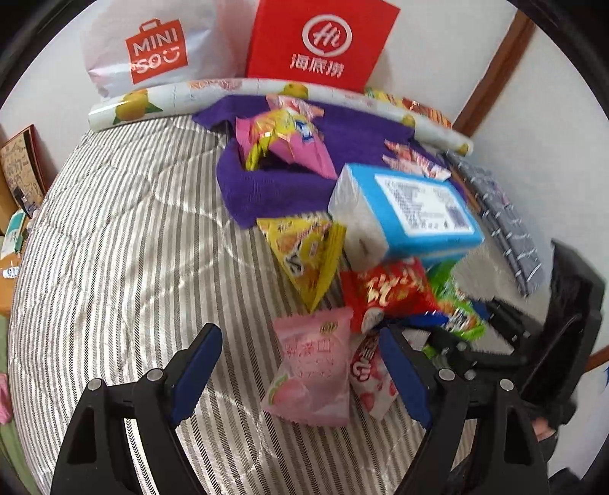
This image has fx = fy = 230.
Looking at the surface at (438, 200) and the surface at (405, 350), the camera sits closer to the surface at (405, 350).
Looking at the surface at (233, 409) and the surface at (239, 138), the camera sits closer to the surface at (233, 409).
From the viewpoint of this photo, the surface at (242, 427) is 11.9 cm away.
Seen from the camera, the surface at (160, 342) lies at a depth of 13.2 cm.
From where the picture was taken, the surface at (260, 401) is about 13.1 cm away.
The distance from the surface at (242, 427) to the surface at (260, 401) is 2.2 cm.
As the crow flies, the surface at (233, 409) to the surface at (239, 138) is 25.3 cm.
